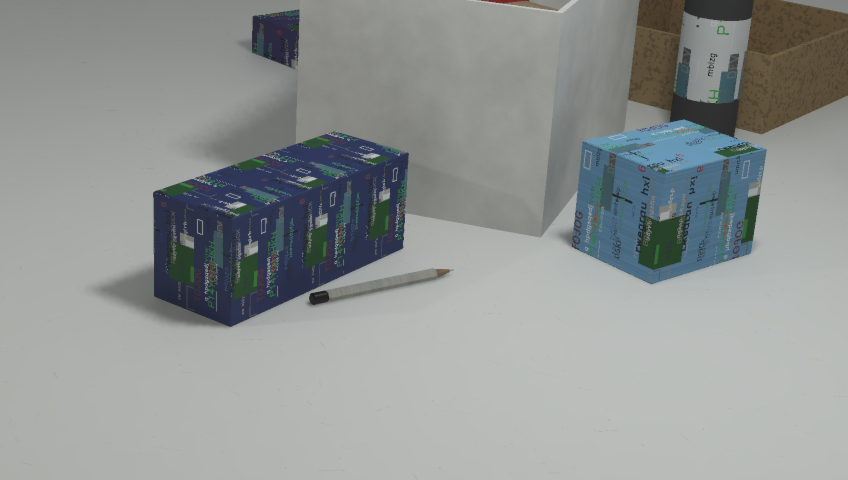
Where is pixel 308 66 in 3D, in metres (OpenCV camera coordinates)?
(-0.087, -0.131, 1.116)

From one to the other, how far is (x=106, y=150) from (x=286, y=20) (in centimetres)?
34.9

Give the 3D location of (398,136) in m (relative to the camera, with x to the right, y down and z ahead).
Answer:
(-0.019, -0.078, 1.111)

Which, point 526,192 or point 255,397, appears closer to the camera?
point 255,397

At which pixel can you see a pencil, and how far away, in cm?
(376, 285), 98.5 cm

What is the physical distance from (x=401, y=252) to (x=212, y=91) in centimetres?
41.8

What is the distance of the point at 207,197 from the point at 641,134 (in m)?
0.334

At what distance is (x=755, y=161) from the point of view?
1060mm

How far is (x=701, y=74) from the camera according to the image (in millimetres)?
1314

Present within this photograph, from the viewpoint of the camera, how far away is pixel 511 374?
0.888 metres

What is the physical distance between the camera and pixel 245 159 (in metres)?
1.225

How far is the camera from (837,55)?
147.2 cm

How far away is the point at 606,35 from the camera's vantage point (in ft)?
3.950

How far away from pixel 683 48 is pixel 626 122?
0.099 meters

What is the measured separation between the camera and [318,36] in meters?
1.105

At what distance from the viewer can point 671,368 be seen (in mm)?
909

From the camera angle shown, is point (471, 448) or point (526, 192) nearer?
point (471, 448)

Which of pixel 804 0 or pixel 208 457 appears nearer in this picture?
pixel 208 457
